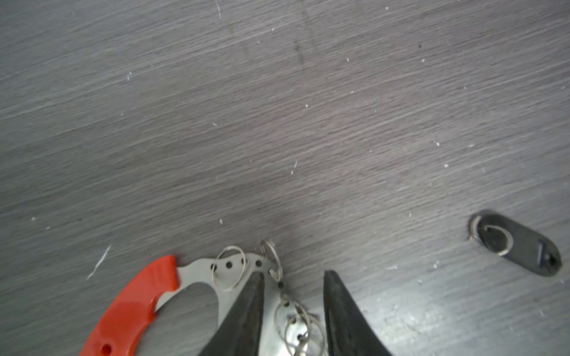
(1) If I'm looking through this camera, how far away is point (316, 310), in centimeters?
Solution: 12.3 cm
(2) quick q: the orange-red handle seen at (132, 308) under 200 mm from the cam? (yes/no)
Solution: yes
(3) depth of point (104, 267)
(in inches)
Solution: 5.2 in
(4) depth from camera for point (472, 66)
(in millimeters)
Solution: 141 mm
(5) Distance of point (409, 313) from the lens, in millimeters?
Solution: 121 mm
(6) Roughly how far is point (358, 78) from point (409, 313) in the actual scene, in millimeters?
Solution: 146 mm
